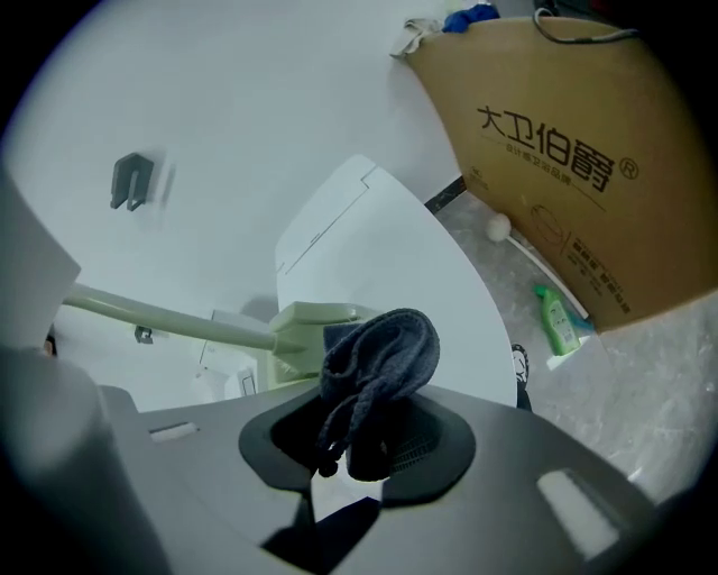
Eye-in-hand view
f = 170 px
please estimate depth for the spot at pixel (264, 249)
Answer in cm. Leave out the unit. 67.7
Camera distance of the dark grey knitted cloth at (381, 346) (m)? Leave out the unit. 0.091
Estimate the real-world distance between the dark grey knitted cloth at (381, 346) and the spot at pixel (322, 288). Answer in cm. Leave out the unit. 25.4
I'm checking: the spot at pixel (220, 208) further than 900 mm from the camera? No.
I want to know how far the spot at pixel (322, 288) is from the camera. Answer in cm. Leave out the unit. 32.7
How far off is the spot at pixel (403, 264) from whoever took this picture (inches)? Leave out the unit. 9.0
